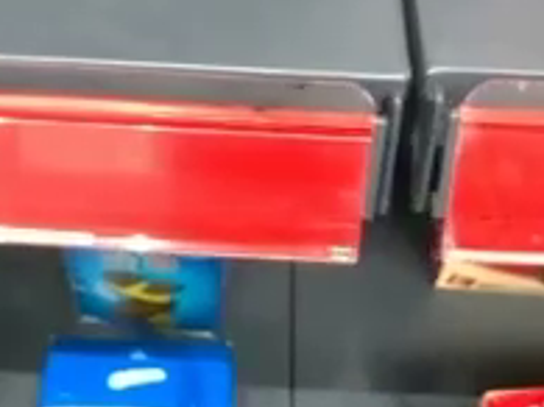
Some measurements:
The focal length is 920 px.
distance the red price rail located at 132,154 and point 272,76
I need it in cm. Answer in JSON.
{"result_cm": 3.9}

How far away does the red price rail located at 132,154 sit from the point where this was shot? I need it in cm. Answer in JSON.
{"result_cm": 22.1}

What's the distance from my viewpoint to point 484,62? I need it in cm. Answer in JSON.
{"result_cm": 22.3}

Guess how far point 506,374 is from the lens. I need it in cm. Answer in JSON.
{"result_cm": 62.6}

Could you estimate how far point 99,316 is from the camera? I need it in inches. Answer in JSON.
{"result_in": 23.7}

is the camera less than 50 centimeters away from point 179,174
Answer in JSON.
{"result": true}

